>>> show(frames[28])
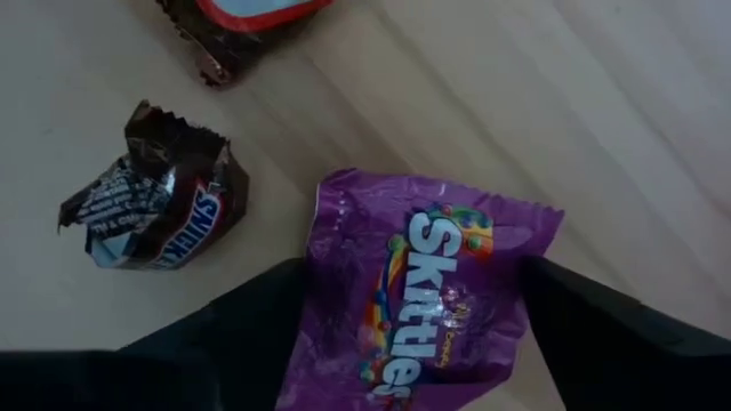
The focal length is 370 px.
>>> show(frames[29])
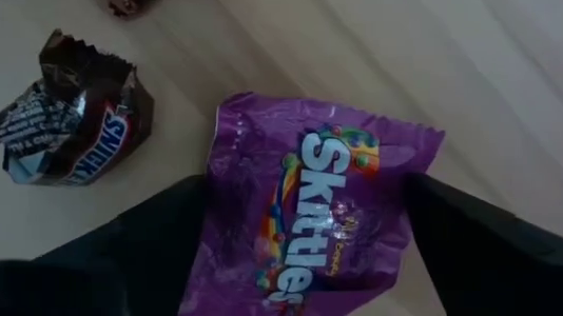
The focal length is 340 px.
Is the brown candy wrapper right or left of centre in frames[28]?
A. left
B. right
A.
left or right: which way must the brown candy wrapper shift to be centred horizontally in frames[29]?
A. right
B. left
A.
